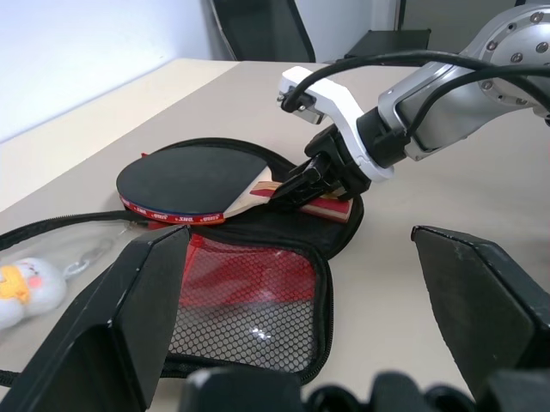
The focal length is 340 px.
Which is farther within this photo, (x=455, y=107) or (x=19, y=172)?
(x=19, y=172)

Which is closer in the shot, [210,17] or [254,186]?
[254,186]

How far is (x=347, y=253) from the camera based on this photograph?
29.0cm

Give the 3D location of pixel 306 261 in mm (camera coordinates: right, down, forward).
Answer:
(26, 44, 278)

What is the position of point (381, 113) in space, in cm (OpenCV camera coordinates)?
(7.8, -6.9, 24.6)

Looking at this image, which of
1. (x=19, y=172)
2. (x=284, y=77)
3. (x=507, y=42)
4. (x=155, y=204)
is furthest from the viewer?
(x=19, y=172)

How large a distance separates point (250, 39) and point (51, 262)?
0.805 metres

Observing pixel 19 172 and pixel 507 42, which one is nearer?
pixel 507 42

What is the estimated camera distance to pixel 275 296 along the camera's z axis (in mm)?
253

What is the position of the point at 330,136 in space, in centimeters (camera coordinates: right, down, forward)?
(4.4, -5.6, 26.5)

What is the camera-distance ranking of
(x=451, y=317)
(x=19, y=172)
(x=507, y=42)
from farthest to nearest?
(x=19, y=172)
(x=507, y=42)
(x=451, y=317)

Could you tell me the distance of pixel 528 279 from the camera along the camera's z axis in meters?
0.066

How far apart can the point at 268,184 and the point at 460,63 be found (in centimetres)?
19.7

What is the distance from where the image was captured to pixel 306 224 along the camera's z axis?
317 mm

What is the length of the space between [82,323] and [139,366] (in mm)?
15

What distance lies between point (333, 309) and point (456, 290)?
0.176 metres

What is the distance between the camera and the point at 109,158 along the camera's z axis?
1.508ft

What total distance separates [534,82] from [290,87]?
0.151m

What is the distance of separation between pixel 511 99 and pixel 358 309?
0.170 metres

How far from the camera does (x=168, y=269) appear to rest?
83 mm

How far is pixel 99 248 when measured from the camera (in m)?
0.316

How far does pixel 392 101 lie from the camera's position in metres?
0.240

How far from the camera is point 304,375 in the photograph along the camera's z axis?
0.206 metres
